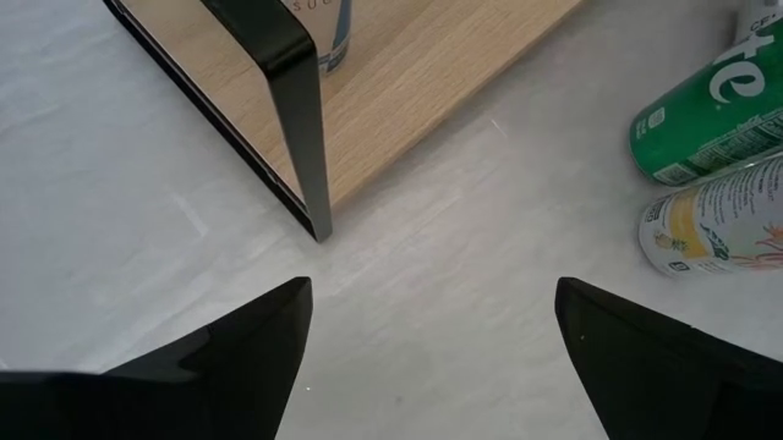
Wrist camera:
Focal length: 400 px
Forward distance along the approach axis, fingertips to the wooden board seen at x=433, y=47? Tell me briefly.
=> About 15.0 cm along the axis.
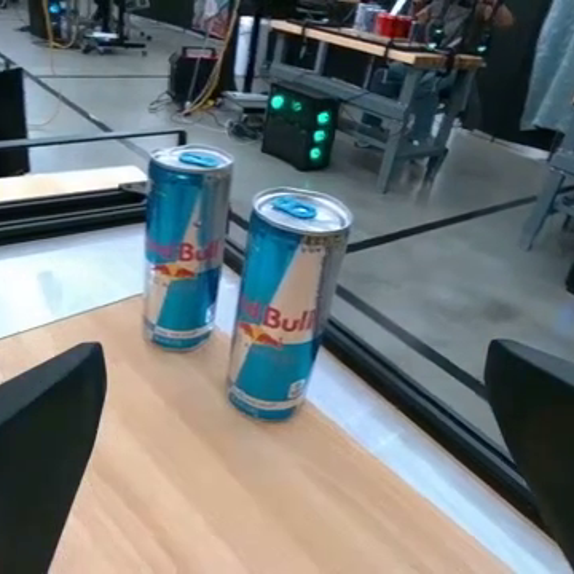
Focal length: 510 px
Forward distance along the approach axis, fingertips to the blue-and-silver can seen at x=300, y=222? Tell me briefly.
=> About 16.3 cm along the axis.
